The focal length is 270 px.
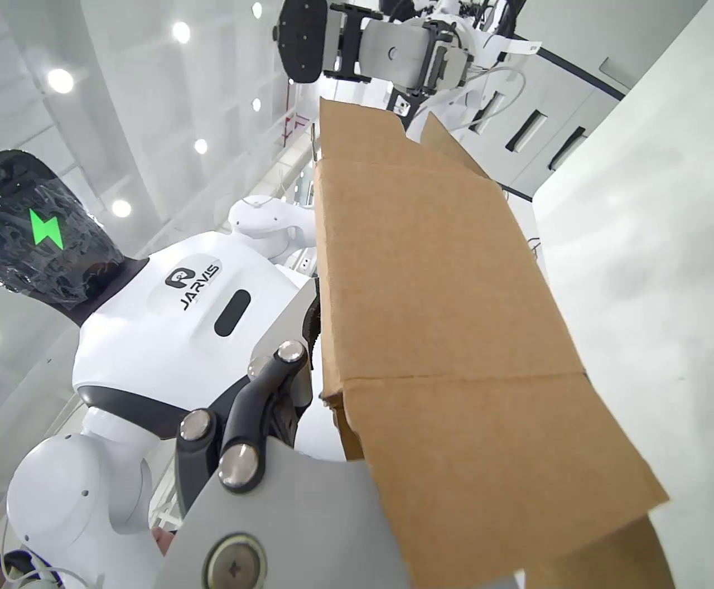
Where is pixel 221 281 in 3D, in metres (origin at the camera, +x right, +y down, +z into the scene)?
(-0.158, -0.010, 0.347)

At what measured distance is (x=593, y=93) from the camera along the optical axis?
0.595 metres

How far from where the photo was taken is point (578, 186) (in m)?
0.464

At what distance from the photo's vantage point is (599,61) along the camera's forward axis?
542 mm

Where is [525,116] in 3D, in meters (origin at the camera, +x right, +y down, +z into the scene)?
(0.511, -0.486, 0.699)

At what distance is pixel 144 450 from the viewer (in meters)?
0.331

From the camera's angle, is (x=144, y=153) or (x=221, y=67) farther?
(x=221, y=67)

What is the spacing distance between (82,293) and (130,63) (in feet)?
13.522

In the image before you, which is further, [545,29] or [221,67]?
[221,67]

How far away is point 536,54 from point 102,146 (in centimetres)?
422.8

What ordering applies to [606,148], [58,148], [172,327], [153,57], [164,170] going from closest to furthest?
[172,327], [606,148], [58,148], [153,57], [164,170]

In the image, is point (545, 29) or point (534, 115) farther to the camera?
point (534, 115)

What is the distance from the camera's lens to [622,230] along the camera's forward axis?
352 mm

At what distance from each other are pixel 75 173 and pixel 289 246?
3.882 metres

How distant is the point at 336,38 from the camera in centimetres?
18.8

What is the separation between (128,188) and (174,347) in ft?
14.388

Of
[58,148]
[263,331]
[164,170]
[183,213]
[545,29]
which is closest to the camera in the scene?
[263,331]

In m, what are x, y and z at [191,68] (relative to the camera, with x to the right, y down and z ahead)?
(-2.089, -3.080, 3.506)

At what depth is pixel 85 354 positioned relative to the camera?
325 millimetres

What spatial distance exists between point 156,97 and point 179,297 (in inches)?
174.93

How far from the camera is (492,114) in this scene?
72.9 centimetres

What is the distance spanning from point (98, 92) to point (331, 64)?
4168mm

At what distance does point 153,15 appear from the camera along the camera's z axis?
2785 millimetres
